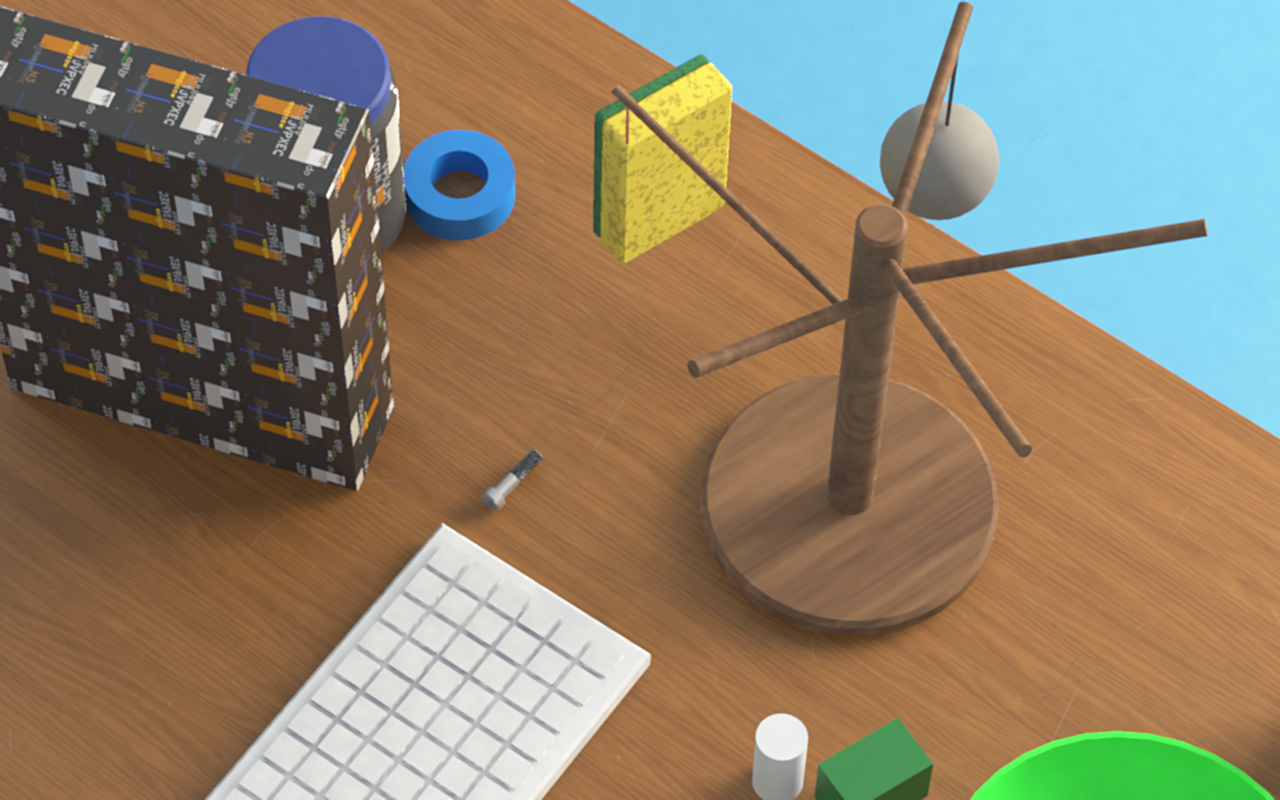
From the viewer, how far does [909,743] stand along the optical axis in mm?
1813

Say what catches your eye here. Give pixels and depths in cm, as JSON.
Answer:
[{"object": "sponge", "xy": [649, 170], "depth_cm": 182.5}, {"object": "ball", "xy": [946, 163], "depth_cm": 187.3}]

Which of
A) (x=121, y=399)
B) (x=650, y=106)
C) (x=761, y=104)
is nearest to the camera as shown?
(x=650, y=106)

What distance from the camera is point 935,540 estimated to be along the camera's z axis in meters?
1.898

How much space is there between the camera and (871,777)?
1802 mm

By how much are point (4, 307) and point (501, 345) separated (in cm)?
26.4

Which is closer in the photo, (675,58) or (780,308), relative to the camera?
(780,308)

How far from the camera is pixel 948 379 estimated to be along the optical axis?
1967 mm

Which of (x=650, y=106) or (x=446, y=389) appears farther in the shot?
(x=446, y=389)

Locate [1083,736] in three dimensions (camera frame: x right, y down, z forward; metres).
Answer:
(0.215, 0.163, 1.806)

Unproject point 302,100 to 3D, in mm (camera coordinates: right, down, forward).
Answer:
(-157, -139, 1733)

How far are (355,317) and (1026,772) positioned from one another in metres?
0.394

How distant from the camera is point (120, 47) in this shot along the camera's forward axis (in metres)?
1.748

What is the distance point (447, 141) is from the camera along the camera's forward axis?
2023 millimetres

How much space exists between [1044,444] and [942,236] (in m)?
0.140

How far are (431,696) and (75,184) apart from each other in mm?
309

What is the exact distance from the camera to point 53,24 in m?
1.755

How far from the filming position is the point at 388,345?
190.1 cm
